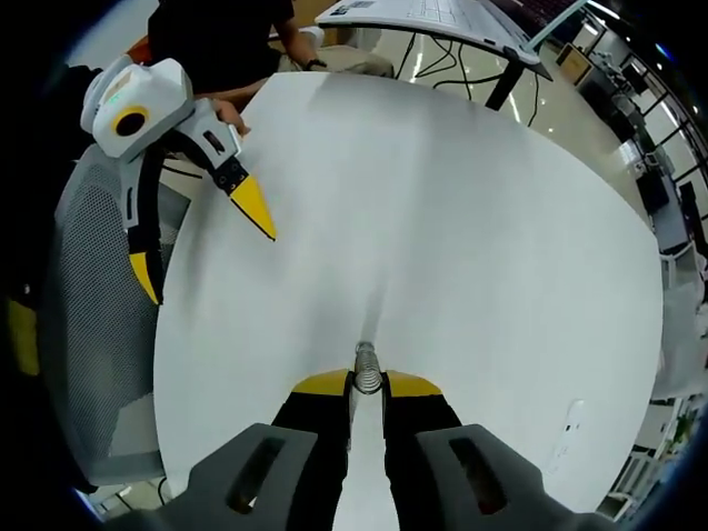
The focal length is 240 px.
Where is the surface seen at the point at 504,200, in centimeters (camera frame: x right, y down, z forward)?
(19.0, -8.4, 24.7)

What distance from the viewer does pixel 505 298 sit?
0.722 feet

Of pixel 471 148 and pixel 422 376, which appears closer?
pixel 422 376

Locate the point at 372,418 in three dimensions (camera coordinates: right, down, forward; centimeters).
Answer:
(1.7, 14.8, 19.4)

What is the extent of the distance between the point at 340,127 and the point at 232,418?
0.371 metres

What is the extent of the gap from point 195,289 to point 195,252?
0.044m

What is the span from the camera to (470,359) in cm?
20.6

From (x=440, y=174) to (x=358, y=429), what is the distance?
0.965 feet

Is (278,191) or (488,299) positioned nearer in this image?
(488,299)

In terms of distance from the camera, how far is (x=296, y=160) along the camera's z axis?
25.7 centimetres

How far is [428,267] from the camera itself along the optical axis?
0.228m

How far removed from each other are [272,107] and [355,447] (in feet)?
1.480

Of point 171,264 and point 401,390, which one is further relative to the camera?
point 171,264

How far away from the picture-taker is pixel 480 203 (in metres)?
0.245

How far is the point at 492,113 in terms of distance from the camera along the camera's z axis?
0.945ft

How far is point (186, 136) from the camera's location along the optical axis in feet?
0.413

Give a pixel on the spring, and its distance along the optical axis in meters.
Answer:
(368, 372), 0.120 meters

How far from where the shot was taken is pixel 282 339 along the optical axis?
0.212m
